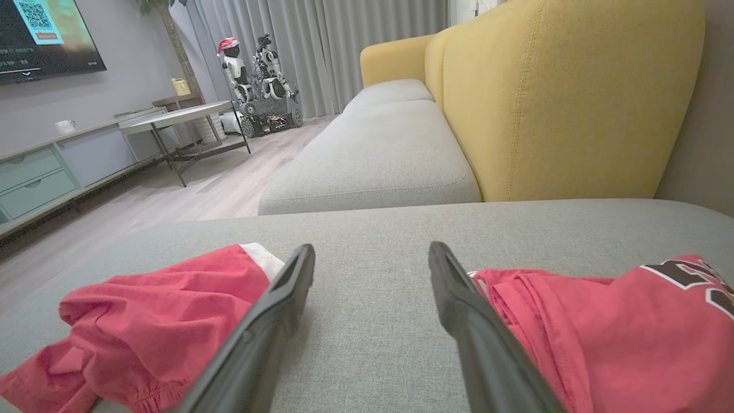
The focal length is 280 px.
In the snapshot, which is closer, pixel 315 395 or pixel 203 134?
pixel 315 395

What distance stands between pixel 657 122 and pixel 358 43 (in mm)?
3496

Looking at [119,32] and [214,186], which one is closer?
[214,186]

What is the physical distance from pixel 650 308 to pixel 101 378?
0.387 meters

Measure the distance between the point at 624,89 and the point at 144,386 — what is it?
70.1 centimetres

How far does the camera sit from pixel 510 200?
0.579m

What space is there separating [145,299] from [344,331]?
167mm

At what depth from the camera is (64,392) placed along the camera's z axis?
22.4cm

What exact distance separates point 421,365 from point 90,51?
10.705ft

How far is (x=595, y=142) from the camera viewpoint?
0.476 metres

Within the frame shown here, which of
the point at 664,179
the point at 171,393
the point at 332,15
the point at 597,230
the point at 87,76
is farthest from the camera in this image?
the point at 332,15

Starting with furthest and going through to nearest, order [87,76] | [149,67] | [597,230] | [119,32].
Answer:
[149,67]
[119,32]
[87,76]
[597,230]

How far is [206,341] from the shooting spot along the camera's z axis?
21.3cm

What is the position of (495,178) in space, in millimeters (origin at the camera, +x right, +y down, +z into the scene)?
(272, -109, 596)

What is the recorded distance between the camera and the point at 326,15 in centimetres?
314.8

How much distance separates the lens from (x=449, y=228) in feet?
1.271

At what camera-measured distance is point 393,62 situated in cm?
256.5

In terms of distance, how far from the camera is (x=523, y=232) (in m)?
0.359

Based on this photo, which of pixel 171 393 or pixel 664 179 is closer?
pixel 171 393

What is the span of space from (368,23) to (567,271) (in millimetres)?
3717

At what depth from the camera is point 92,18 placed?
2.141 metres

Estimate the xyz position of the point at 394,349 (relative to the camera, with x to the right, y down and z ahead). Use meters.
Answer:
(0.023, 0.104, 0.244)

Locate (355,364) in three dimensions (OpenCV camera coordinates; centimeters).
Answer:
(-1.0, 11.5, 23.9)
